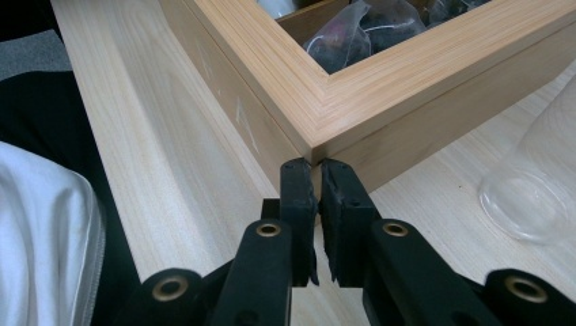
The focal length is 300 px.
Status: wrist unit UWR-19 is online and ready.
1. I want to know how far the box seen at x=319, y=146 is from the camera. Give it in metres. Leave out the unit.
0.09
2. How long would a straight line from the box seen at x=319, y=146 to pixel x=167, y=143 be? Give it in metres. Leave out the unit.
0.14
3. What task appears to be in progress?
The gripper appears to be grasping or pushing the corner of a wooden box.
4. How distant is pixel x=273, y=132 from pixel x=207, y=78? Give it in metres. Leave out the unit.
0.13
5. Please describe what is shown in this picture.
A black two-fingered gripper is positioned at the corner of an open wooden box holding plastic-wrapped items, with a clear, round container to the right on a light wood-grain surface.
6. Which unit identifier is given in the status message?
The unit identifier given in the status message is UWR-19.
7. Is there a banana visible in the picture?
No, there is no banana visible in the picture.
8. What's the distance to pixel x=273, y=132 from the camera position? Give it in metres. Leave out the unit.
0.11
